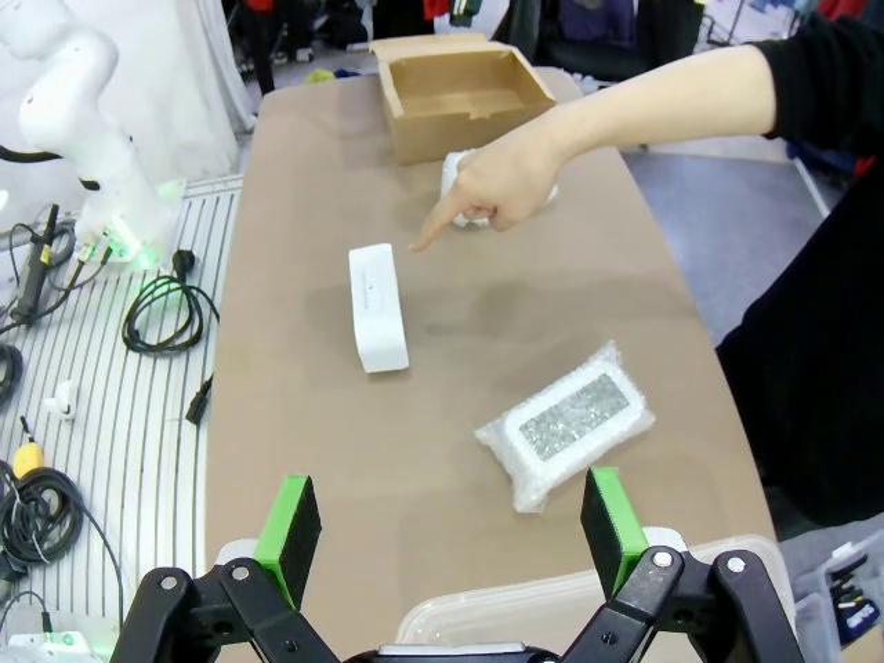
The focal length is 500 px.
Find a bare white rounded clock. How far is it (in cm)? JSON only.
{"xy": [376, 308], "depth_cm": 50.0}
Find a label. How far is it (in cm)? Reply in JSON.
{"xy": [565, 427], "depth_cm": 45.1}
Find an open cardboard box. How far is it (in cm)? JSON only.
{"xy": [459, 94], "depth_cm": 82.0}
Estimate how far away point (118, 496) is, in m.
0.58
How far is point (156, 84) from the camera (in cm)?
147.5
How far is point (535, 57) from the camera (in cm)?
202.1
